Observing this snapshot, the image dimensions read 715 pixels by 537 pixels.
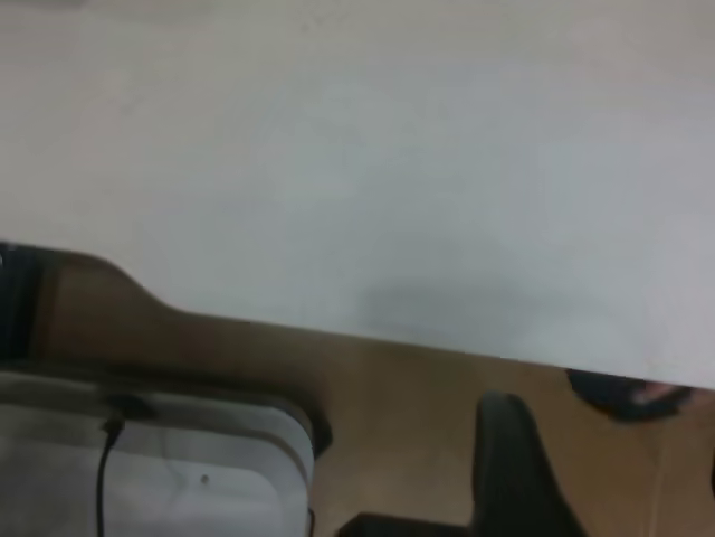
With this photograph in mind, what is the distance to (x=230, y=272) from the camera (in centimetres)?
40.0

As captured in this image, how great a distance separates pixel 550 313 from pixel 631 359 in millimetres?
56

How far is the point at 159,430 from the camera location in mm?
822

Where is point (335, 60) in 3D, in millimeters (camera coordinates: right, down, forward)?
(-9, -125, 401)

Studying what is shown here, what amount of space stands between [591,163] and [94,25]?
30.1 centimetres

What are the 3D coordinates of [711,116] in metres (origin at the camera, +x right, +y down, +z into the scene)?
(0.215, -0.094, 0.409)

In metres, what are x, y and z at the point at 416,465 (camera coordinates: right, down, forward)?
(0.109, 0.324, 1.152)

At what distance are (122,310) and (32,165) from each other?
769 millimetres

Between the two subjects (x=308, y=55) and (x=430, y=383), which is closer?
(x=308, y=55)

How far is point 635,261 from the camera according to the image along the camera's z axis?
408 millimetres

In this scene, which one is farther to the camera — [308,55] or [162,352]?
[162,352]

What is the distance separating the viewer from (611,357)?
40.8cm

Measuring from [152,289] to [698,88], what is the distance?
1.130ft

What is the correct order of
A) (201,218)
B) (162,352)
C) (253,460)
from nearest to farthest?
(201,218) < (253,460) < (162,352)

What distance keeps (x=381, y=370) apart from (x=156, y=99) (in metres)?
0.807

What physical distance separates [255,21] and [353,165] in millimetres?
100

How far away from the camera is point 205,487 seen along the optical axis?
810 millimetres

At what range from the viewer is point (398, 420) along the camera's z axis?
3.762ft

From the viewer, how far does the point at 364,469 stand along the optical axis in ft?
3.772

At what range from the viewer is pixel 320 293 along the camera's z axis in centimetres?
40.1

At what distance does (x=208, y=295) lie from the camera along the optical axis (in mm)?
399

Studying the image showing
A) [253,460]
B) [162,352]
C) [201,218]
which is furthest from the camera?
[162,352]
